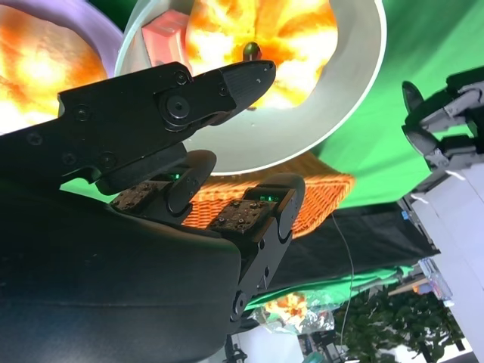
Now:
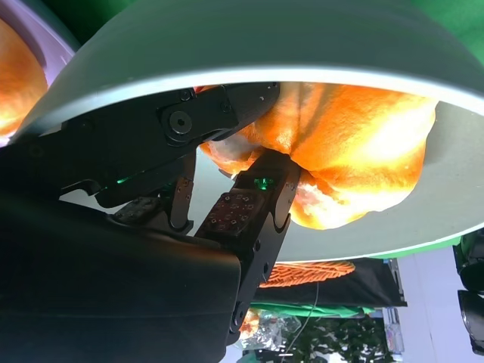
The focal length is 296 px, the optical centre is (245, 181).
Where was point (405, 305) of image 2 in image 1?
[438, 252]
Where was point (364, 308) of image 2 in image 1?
[402, 267]
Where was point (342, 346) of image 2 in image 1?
[404, 337]
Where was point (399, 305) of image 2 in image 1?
[433, 254]
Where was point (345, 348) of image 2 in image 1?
[407, 337]
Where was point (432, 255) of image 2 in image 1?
[456, 212]
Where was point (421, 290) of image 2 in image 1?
[458, 249]
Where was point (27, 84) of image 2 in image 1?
[95, 66]
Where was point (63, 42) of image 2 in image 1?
[116, 27]
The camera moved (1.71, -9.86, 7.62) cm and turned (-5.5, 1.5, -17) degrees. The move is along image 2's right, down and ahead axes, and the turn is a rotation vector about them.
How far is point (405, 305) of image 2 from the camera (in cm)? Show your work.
Match in image 1: (438, 252)
Lens distortion: small
Without the rotation = (438, 252) rotated by (5.5, -1.5, 17) degrees = (399, 272)
Parallax in y = 272 − 305 = -33 px
Pixels from centre = 272 − 181 = 91 px
Depth = (focal length × move down − pixels from centre × move ahead) / parallax = (296 × (-9.86) − 91 × 7.62) / (-33) = (-2918.56 − 693.42) / (-33) = -3611.98 / (-33) = 109.5 cm
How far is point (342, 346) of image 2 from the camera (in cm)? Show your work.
Match in image 1: (404, 337)
Lens distortion: small
Without the rotation = (404, 337) rotated by (5.5, -1.5, 17) degrees = (342, 337)
Parallax in y = 337 − 346 = -9 px, too small to triangulate
Depth by eye ≈ 407.5 cm
